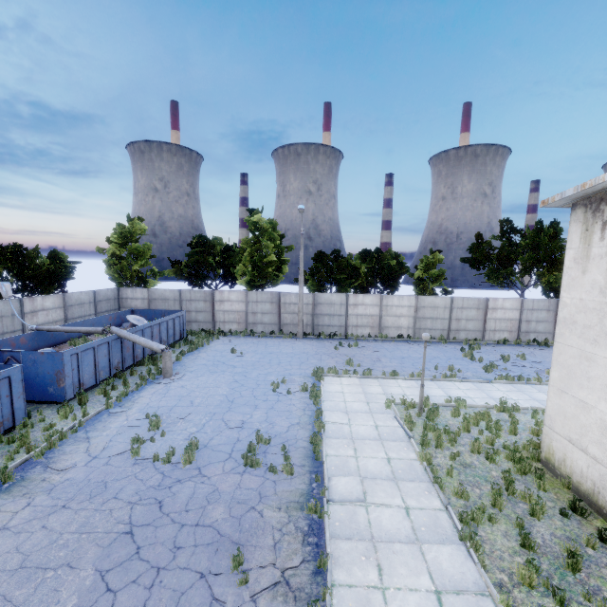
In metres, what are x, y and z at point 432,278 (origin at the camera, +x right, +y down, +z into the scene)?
(13.32, -2.59, 31.22)

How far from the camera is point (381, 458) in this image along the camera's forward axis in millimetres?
9672

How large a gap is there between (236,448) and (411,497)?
5.46 metres

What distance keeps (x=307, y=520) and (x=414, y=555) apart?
2.41 m

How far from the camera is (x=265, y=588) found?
18.5ft

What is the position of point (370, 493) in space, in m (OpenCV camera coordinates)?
(1.78, 5.07, 8.09)

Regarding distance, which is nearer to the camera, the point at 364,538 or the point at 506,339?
the point at 364,538

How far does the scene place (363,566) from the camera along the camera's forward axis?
617 centimetres

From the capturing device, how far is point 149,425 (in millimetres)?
11156

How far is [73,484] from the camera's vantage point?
826cm

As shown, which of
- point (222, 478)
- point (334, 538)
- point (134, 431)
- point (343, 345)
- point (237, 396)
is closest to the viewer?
point (334, 538)

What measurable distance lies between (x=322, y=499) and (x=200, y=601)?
3.42 metres

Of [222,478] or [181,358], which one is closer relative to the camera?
[222,478]

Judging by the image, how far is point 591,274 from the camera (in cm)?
801

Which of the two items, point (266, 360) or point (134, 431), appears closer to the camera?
point (134, 431)

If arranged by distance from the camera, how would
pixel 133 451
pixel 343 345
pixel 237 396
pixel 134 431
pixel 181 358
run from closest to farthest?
pixel 133 451, pixel 134 431, pixel 237 396, pixel 181 358, pixel 343 345

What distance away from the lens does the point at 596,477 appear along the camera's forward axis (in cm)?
771

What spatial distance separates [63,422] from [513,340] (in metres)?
30.5

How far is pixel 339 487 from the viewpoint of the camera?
8312mm

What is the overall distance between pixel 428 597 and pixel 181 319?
21.7m

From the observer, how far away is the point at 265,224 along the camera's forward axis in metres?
27.4

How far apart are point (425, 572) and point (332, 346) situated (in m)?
17.0

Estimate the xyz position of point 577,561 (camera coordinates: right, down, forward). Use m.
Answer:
(5.61, 5.28, 6.22)
